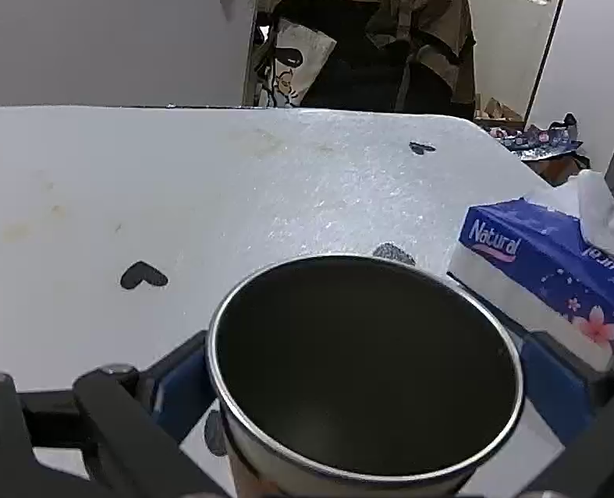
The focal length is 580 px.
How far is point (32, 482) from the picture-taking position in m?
0.061

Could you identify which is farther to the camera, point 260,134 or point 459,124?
point 459,124

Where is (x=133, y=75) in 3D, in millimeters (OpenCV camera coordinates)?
(-354, -340, 1096)

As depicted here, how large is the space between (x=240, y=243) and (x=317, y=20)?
87.0 centimetres

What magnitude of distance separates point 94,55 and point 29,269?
2.853ft

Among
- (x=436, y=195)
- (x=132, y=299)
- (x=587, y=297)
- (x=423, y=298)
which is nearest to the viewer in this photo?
(x=423, y=298)

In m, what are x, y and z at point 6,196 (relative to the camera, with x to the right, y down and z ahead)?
(-0.213, -0.032, 0.371)

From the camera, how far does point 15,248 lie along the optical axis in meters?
0.328

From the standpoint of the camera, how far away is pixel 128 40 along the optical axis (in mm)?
1054

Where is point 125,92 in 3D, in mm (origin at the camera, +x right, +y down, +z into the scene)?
(-375, -309, 1111)

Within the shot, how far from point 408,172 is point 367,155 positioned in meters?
0.041

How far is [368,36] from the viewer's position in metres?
1.140

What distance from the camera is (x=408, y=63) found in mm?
1199

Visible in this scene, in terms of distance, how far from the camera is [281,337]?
15.5 cm

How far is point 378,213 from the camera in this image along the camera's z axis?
1.404ft

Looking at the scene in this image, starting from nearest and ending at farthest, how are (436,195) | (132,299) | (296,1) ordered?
(132,299)
(436,195)
(296,1)

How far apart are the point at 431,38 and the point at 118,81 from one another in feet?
2.193

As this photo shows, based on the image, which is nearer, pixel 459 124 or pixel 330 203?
pixel 330 203

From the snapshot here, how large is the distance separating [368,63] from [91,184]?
0.889 m

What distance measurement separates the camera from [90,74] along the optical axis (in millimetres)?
1066

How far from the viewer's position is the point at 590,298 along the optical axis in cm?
27.9

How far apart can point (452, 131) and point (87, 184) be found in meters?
0.373

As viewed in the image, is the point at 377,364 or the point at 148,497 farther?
the point at 377,364
